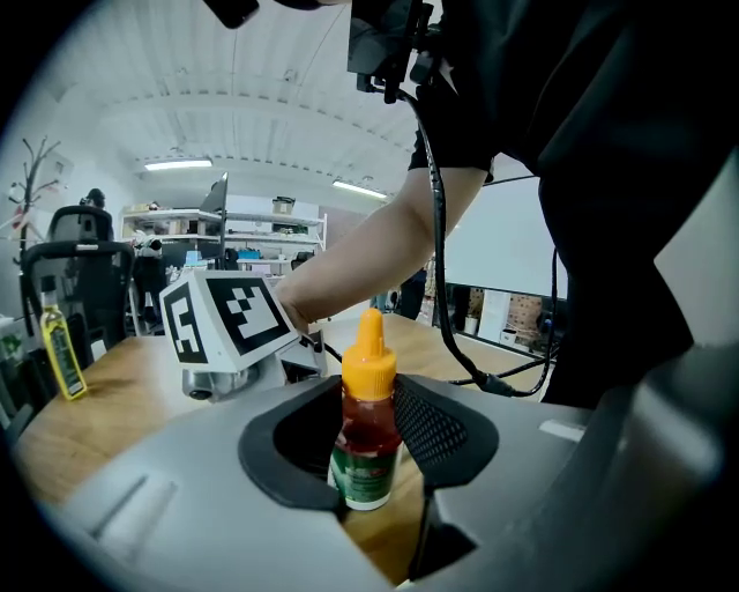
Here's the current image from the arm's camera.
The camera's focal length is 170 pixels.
* **the point at <510, 236> camera depth:** 4 feet
* **depth at the point at <246, 187>:** 9 feet
* **the bottle seen at <371, 411>–the point at <234, 215> distance:** 12 feet
